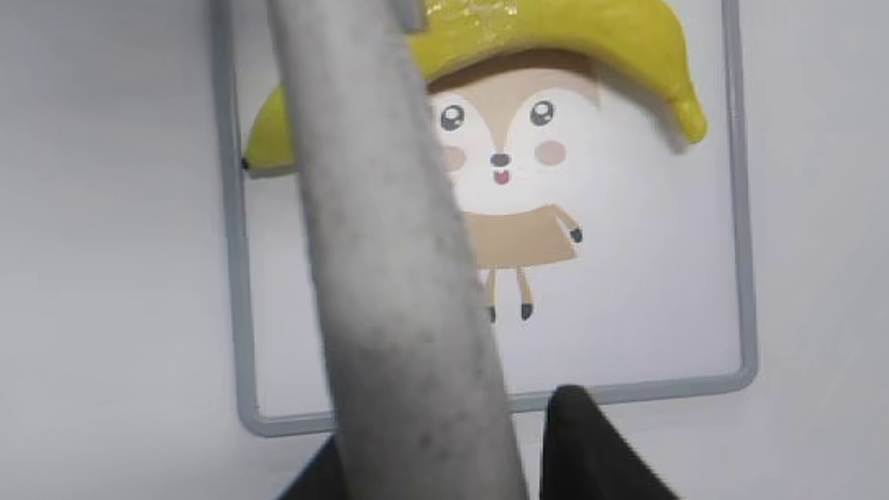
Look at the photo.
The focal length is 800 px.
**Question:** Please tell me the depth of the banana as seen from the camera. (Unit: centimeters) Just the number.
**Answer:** 30.6

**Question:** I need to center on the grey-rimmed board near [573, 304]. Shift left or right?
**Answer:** right

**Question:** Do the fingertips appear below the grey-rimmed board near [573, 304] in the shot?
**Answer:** yes

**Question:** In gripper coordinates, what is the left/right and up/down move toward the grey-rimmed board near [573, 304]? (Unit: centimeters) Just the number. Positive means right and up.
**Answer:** (+4.6, -7.5)

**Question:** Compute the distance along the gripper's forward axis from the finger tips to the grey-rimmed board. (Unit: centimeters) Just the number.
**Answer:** 20.8

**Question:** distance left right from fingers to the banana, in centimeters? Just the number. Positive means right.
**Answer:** +4.0

